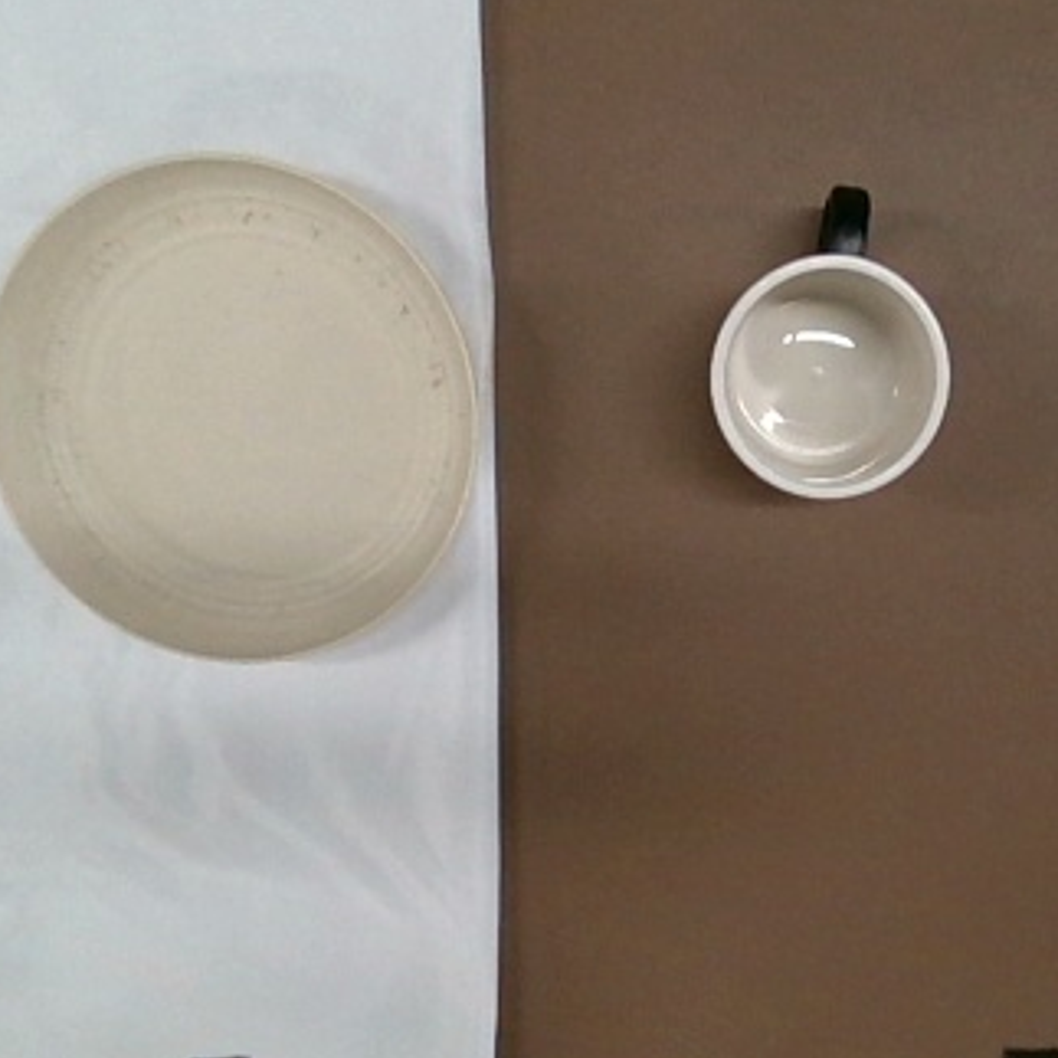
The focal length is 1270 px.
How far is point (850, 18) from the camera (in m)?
0.562
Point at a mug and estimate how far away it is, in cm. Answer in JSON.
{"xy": [830, 365], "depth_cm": 58.6}
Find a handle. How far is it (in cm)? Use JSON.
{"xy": [846, 217], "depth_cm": 54.3}
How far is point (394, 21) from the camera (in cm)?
56.0
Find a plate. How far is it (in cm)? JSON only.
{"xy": [227, 365], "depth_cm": 58.7}
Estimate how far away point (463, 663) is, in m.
0.615
